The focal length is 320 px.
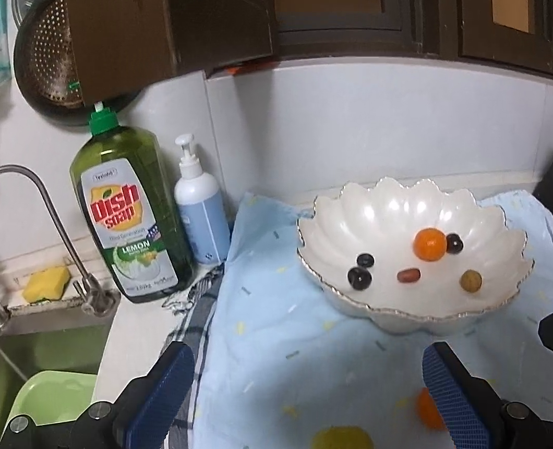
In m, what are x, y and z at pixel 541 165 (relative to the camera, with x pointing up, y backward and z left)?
(0.142, -0.488, -0.539)

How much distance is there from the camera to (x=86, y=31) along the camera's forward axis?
0.116m

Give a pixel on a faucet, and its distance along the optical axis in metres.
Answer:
(52, 210), 0.343 metres

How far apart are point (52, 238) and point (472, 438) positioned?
0.609 meters

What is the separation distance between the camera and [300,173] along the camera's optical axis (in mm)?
466

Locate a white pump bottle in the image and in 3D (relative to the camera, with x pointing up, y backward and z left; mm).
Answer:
(201, 211), at (17, -395, 95)

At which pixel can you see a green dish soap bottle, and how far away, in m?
[127, 211], 0.338 m

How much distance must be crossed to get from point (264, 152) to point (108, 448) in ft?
1.375

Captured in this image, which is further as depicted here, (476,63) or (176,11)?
(476,63)

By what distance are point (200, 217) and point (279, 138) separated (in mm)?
152

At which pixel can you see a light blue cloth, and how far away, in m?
(269, 352), 0.305 m

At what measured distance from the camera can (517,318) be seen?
0.920ft

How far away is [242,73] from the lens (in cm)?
38.7

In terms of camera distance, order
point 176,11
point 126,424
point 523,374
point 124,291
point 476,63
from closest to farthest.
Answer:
point 126,424 < point 176,11 < point 523,374 < point 124,291 < point 476,63

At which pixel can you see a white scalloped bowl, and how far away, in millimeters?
(494, 227), 356 millimeters

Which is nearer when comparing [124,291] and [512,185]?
[124,291]

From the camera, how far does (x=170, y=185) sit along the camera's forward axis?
1.319 ft

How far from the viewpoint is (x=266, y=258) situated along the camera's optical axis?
1.456 feet

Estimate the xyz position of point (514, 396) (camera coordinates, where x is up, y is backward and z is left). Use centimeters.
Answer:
(-15.6, -20.5, -22.1)

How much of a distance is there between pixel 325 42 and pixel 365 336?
0.474 m

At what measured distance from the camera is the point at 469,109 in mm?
428

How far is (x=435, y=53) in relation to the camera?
45.5 centimetres
